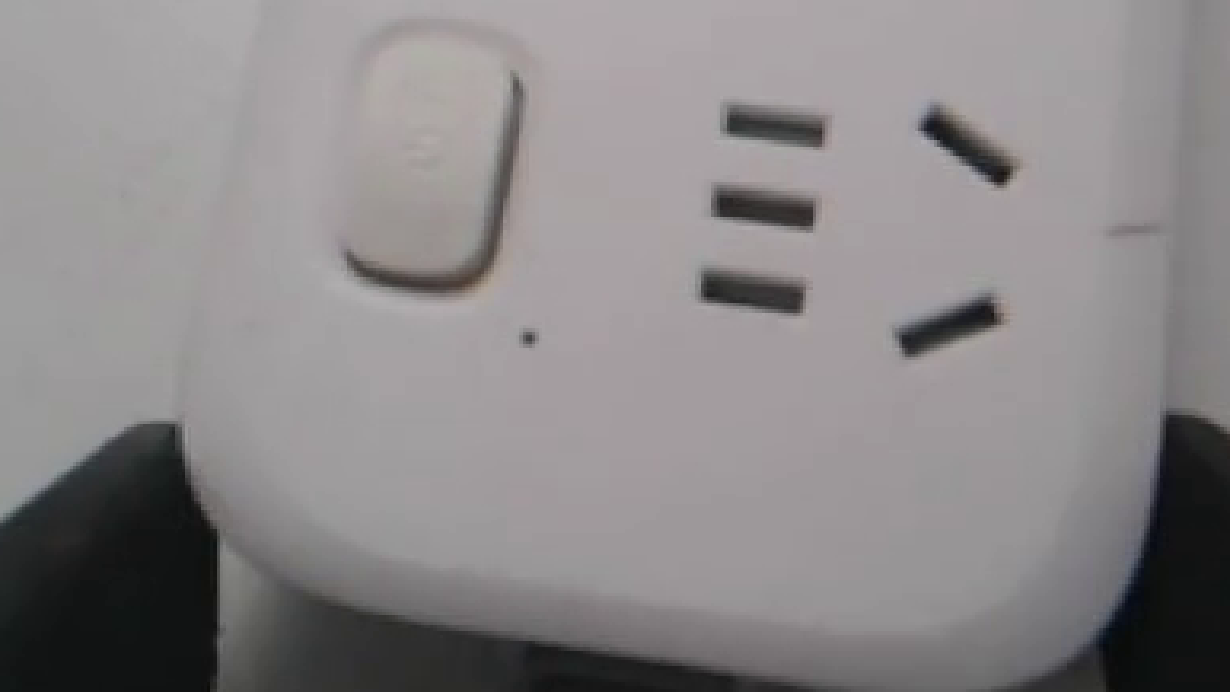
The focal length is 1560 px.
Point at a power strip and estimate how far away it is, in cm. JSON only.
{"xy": [683, 304], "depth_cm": 10.4}
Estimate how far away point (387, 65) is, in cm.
11.0
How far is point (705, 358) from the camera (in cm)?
10.3
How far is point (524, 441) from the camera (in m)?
0.102
